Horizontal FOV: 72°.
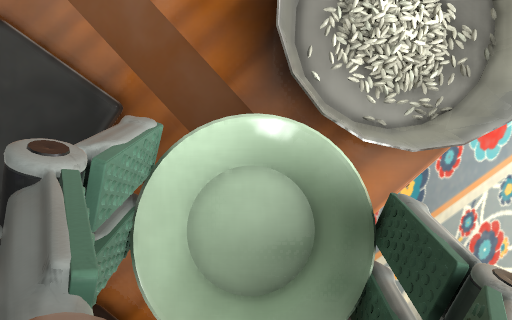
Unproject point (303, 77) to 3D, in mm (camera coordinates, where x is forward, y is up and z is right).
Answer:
(192, 45, 26)

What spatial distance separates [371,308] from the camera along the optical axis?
121 millimetres

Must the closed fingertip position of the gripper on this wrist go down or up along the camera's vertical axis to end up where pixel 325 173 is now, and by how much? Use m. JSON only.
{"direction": "up", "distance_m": 0.020}

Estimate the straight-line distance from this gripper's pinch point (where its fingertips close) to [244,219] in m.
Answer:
0.023

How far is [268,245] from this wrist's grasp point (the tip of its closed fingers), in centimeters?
2.5

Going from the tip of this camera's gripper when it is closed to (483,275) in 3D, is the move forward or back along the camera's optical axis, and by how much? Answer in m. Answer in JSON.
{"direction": "back", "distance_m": 0.042}

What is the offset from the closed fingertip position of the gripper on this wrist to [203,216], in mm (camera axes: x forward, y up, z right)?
(21, 1, -23)

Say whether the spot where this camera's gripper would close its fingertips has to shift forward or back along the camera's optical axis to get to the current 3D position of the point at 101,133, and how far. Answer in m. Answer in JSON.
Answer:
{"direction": "back", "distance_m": 0.028}

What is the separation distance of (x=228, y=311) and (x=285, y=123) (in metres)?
0.077

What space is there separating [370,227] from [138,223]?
85 mm

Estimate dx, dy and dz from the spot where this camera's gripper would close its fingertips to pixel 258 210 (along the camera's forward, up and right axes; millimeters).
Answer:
(23, 4, 0)

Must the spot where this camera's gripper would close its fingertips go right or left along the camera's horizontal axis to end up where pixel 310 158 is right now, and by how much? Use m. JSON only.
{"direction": "right", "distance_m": 0.021}

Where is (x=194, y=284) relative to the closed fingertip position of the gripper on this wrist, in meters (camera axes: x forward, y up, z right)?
(0.012, -0.024, -0.026)

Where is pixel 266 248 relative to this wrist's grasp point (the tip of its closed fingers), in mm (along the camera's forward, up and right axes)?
(22, -12, 3)

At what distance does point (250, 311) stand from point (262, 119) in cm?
7.6

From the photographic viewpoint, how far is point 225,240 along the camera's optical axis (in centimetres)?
14.7

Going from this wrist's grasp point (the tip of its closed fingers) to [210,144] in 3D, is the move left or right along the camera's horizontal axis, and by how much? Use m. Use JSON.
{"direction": "left", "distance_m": 0.019}

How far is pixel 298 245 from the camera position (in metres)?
0.150

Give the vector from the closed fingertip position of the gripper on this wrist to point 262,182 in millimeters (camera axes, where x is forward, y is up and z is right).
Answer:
(25, 15, 1)

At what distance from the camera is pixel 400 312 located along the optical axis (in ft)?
0.368
